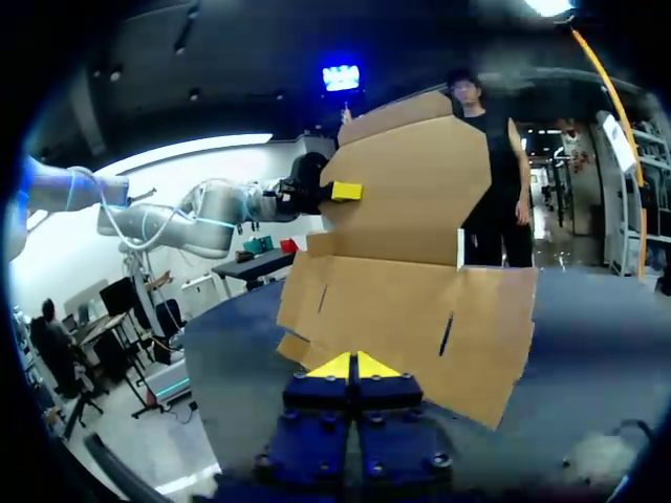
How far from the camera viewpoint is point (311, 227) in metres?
3.839

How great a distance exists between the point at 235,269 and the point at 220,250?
1139mm

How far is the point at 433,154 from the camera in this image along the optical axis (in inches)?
8.35

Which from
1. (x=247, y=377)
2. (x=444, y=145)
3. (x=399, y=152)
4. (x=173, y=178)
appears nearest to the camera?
(x=444, y=145)

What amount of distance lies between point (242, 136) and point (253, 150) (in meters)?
0.498

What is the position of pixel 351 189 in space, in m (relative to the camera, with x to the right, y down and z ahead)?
(0.001, -0.110, 0.289)

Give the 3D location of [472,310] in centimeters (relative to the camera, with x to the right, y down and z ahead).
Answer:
(11.3, 3.9, 18.0)

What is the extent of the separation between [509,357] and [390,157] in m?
0.259

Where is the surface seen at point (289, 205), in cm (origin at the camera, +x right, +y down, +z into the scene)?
(-10.8, -11.2, 36.8)

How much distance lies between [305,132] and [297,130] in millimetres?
211

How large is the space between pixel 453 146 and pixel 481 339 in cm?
19.8

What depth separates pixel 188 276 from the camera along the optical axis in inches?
95.19

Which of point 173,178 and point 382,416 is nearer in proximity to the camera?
point 382,416

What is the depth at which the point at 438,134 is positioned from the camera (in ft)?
0.669

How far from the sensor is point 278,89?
2.417 meters

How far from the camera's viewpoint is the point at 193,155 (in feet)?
7.494

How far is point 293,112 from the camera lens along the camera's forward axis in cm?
319.9

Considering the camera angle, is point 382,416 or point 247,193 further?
point 247,193

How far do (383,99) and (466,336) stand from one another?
3.728 m

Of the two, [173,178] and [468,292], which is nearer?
[468,292]

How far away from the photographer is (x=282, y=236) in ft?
11.303

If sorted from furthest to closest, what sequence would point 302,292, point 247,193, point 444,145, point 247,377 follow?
point 247,193
point 302,292
point 247,377
point 444,145

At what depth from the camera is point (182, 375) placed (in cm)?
109.4
